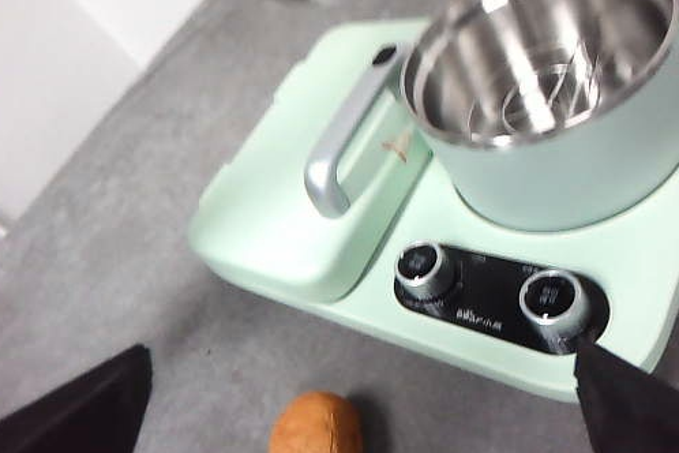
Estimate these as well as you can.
Are my fingertips within 600 millimetres of the potato @ (317, 449)?
1. Yes
2. No

1

